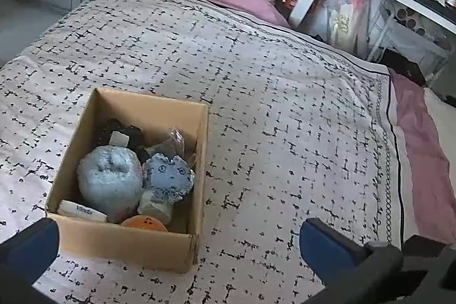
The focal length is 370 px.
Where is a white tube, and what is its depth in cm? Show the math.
Position in the image: (84, 210)
Endpoints: (58, 206), (107, 217)
Size in the image = √((107 − 58)² + (217 − 206)²) = 50 px
Real size ≈ 5.2 cm
Depth = focal length × real size ÷ size in the image = 370 × 5.2 ÷ 50 = 38.5 cm
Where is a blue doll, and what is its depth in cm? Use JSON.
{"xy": [168, 175], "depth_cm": 44.0}
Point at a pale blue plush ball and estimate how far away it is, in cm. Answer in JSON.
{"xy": [109, 177], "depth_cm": 41.0}
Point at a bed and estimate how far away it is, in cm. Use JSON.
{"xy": [284, 110], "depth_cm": 65.5}
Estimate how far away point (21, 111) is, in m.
0.54
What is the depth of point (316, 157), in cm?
58.3
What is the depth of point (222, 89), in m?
0.67
